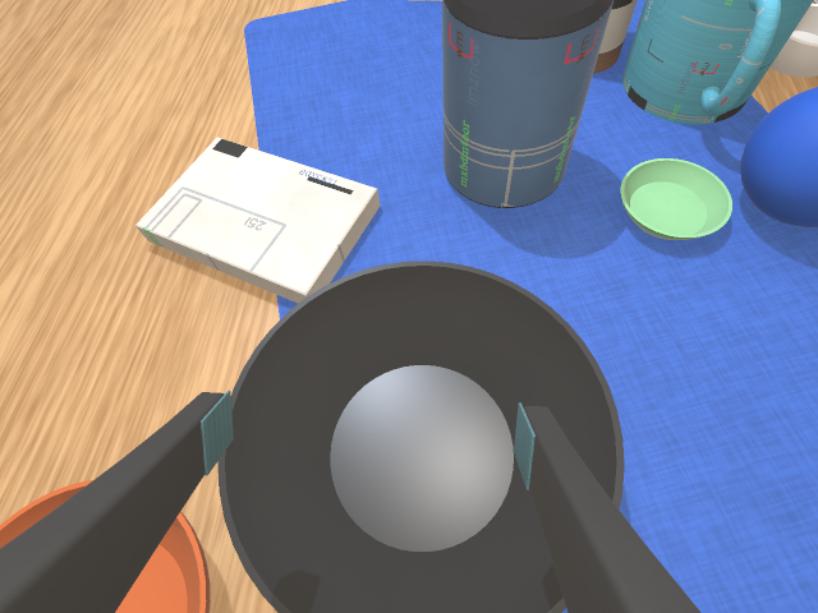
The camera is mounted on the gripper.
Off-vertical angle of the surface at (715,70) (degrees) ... 2 deg
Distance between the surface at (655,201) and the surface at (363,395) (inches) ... 8 inches
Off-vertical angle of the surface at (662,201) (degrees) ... 90 deg
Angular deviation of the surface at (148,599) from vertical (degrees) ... 90 deg
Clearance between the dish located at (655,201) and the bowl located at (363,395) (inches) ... 4 inches
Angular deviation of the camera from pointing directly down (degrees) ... 30 deg
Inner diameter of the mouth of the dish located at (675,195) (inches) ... 2 inches
